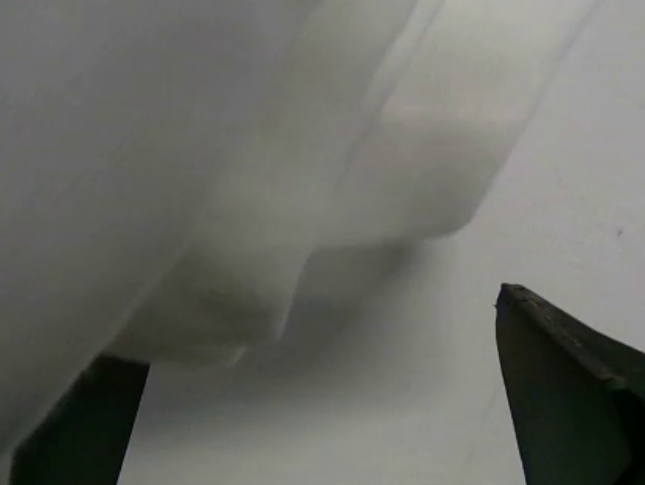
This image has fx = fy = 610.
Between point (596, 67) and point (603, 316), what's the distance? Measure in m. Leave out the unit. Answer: 0.090
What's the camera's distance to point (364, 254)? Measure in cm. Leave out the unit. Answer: 17.4
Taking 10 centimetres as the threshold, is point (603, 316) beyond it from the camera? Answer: Yes
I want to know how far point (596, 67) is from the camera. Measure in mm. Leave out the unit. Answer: 170
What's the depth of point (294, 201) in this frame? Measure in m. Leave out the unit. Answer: 0.128
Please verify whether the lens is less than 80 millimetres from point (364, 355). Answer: No
